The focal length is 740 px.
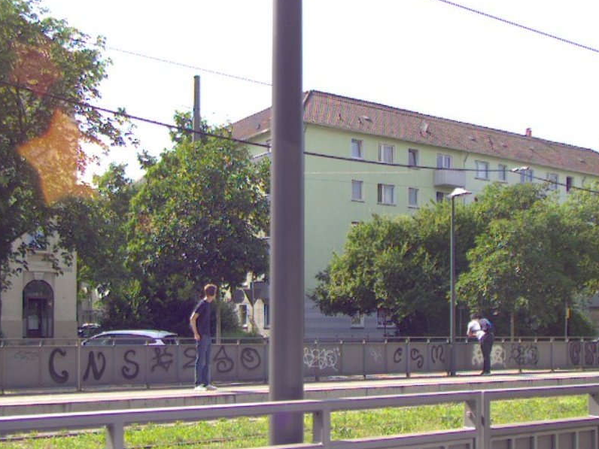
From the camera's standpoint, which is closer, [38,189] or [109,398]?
[109,398]

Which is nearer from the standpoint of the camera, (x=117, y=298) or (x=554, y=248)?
(x=117, y=298)

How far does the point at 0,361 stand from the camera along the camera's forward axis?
12482mm

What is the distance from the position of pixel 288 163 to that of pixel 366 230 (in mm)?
38203

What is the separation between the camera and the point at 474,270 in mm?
34548

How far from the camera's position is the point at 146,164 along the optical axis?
4775 centimetres

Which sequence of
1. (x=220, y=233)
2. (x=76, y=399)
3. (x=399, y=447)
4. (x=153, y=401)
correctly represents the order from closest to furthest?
(x=399, y=447) < (x=76, y=399) < (x=153, y=401) < (x=220, y=233)

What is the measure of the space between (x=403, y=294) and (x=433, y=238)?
3.58 metres

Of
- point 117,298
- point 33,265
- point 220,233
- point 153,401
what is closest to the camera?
point 153,401

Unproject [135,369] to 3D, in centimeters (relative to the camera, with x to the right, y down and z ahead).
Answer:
(-321, 272, 1408)

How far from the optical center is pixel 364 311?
52.2m

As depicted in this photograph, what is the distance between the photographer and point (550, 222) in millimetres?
39510

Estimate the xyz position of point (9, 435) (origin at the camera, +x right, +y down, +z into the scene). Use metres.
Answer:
(-3.86, 2.67, 9.28)

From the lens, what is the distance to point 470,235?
40.2 m

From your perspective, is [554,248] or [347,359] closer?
[347,359]

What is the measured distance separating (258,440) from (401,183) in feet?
155

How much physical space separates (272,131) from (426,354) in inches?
682

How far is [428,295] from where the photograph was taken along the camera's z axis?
124ft

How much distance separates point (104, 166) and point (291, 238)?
198 feet

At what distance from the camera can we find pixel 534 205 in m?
40.6

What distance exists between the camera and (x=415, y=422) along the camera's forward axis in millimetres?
10833

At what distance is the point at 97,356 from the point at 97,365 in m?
0.21

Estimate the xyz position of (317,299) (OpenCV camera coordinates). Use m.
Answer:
(0.98, 4.22, 43.35)
